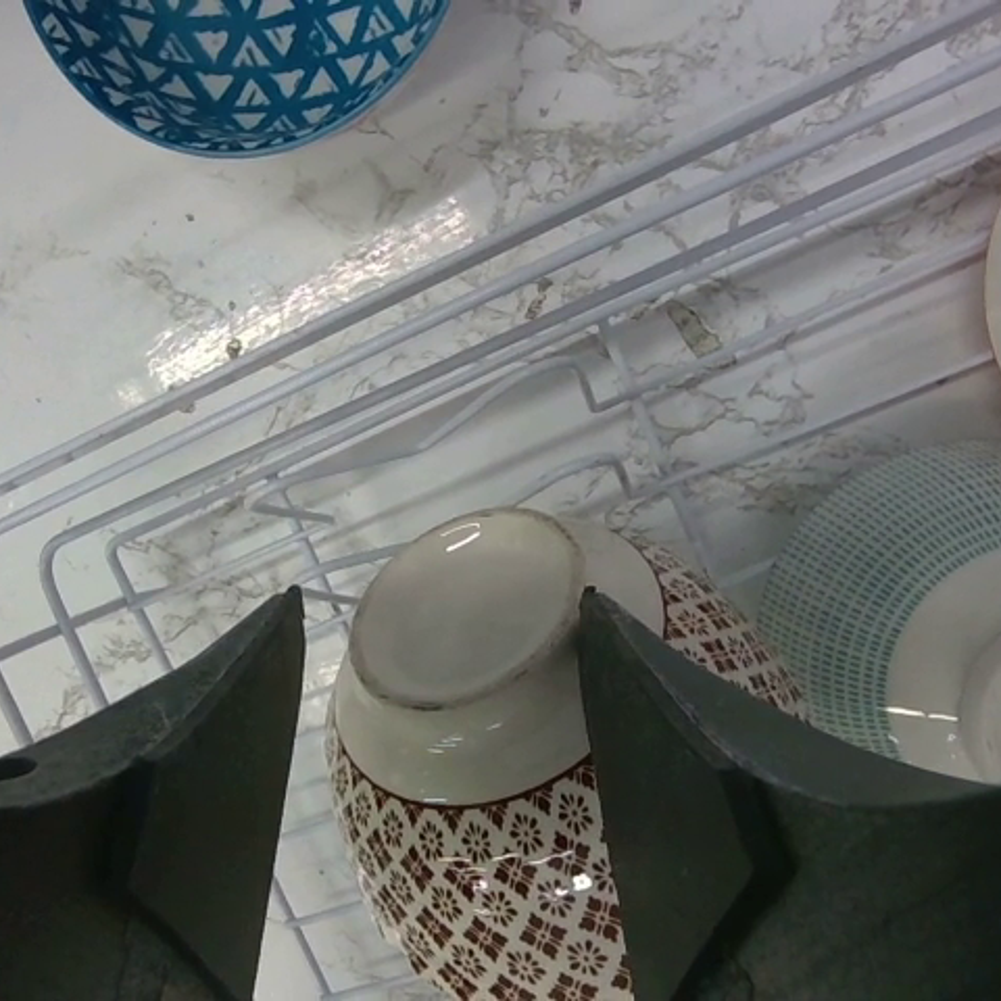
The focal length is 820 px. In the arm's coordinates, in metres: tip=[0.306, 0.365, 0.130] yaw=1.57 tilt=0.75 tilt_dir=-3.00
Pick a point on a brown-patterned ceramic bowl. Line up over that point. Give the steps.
Brown-patterned ceramic bowl: at (474, 876)
Where the gripper would land: (448, 598)
Error right in the image ≈ 0.007 m
Error up in the image ≈ -0.048 m
Image right, in the arm's axes = (cos(yaw), sin(yaw)) = (cos(1.57), sin(1.57)) = (0.001, 1.000)
Image up, in the arm's axes = (-sin(yaw), cos(yaw)) = (-1.000, 0.001)
Move = error right × image right + error up × image up = 0.007 × (0.001, 1.000) + (-0.048) × (-1.000, 0.001) = (0.048, 0.007) m
Target = tip + move = (0.306, 0.365) + (0.048, 0.007) = (0.354, 0.372) m
Length of the move = √(0.048² + 0.007²) = 0.049 m
Lined up already (within 0.02 m)? 0.049 ≥ 0.02, so no
